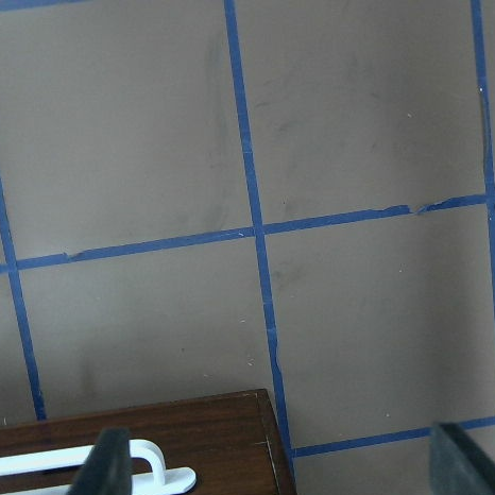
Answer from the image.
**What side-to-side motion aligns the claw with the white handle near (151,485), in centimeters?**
Left 7.4 centimeters

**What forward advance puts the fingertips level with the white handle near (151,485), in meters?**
0.171 meters

